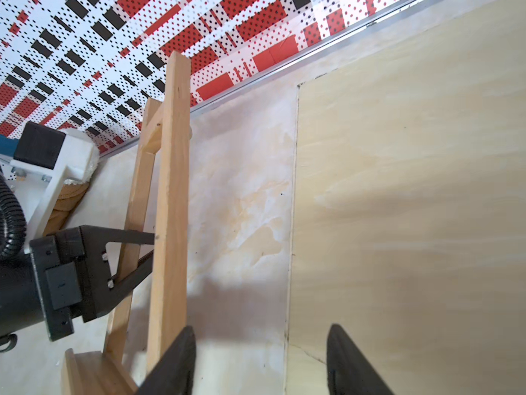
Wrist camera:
What advance is still needed to bring the fingertips level with the wooden strip located at <172, 131>? Give it in cm. Roughly is fine. Answer in a sentence.
Depth-wise, along the approach, the wooden strip located at <172, 131> lies in front of the fingers by 11 cm.
In the gripper's camera frame: up or down to point at the wooden strip located at <172, 131>? Answer in a sentence.
For pointing at the wooden strip located at <172, 131>, the required shift in the wrist image is up.
Gripper needs to go left or right to reach the wooden strip located at <172, 131>? Answer in a sentence.
To bring the tool in line with the wooden strip located at <172, 131>, nudge it left.
